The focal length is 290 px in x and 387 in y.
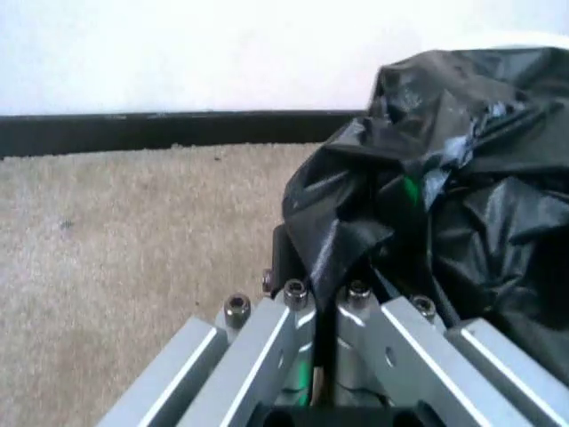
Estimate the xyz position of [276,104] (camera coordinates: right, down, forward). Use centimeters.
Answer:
(-1.1, -14.8, 51.5)

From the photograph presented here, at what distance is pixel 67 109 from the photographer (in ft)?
1.476

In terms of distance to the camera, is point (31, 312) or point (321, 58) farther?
point (321, 58)

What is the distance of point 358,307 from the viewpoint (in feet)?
0.303

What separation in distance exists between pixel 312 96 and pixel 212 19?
0.637 ft

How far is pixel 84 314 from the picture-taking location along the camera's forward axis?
336 mm

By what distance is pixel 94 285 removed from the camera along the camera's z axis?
1.179 ft

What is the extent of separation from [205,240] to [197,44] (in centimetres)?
22.2

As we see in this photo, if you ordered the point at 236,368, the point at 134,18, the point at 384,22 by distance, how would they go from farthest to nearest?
the point at 384,22
the point at 134,18
the point at 236,368

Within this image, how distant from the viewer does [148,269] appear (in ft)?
1.254

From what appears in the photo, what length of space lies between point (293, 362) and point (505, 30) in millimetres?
643

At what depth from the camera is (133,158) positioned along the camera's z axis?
0.487 metres

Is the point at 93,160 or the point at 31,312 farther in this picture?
the point at 93,160

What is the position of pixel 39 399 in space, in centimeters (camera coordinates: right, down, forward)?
(-24.2, 13.7, 28.3)

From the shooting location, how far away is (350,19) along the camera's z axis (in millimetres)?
453

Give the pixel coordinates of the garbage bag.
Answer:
[462,178]

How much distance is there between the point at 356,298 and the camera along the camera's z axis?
0.093 meters

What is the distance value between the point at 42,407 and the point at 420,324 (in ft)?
1.182
